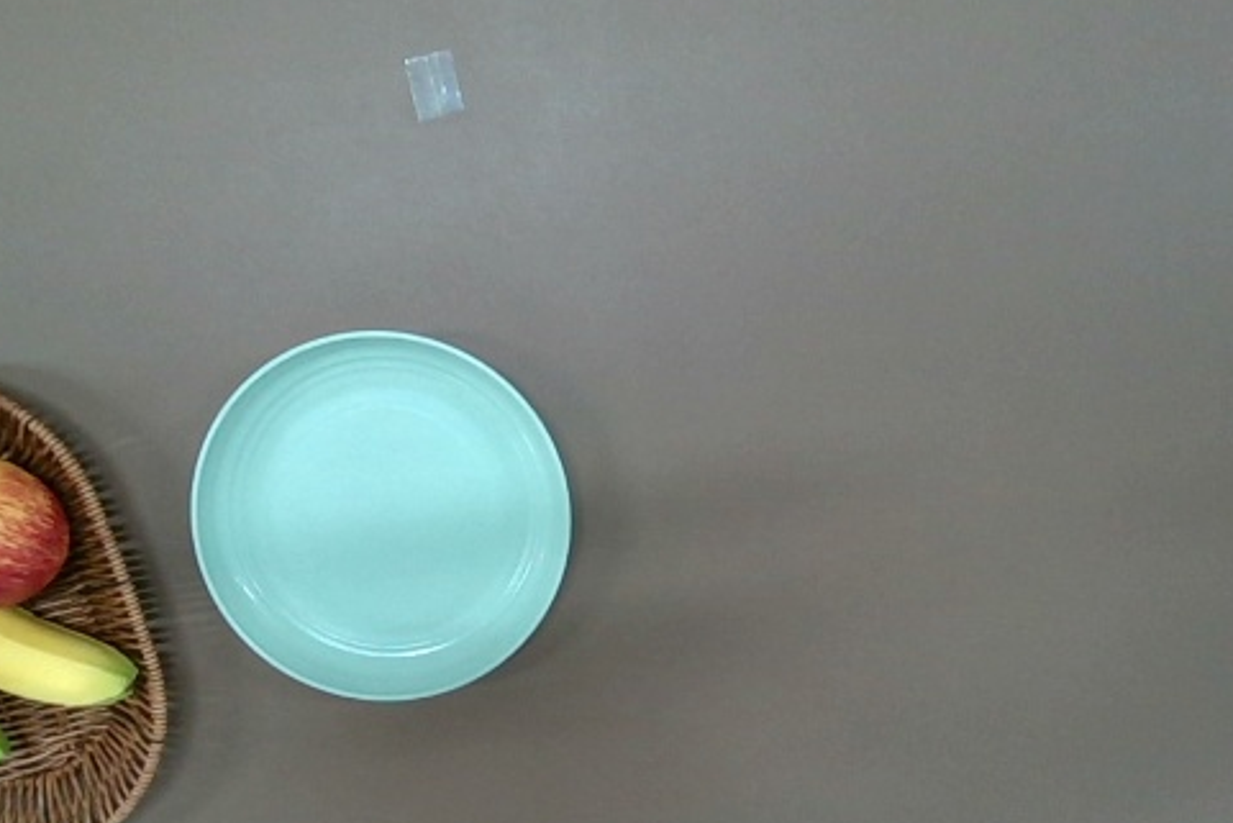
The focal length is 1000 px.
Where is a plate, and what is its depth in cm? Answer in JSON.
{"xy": [378, 511], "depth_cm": 53.7}
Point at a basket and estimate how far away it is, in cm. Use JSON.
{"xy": [78, 773], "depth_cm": 55.7}
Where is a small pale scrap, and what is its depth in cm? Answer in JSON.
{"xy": [437, 93], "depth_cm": 49.8}
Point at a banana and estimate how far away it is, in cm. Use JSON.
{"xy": [26, 657], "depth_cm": 50.6}
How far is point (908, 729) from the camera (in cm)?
57.2
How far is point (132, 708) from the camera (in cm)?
54.3
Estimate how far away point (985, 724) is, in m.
0.57
